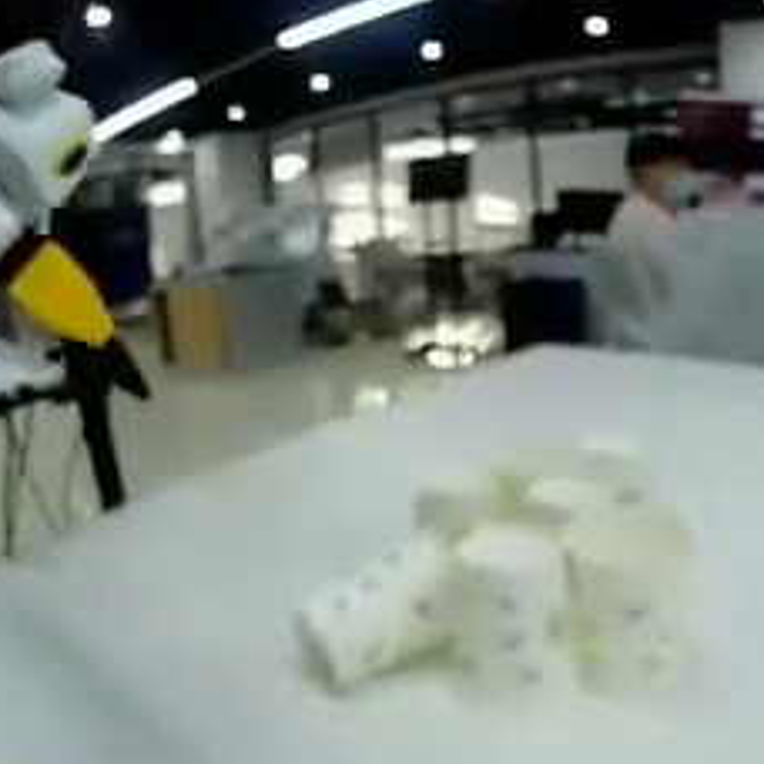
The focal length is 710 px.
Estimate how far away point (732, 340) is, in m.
1.084
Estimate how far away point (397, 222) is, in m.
5.600
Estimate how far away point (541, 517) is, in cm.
39.5
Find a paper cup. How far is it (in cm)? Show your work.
Location: (366, 624)
Edge pixels: (361, 570), (411, 657)
Apparent span = √((411 - 361)² + (657 - 570)²) = 100 px
True span ≈ 5.5 cm
Depth = focal length · true span / apparent span = 710 · 5.5 / 100 = 39.0 cm
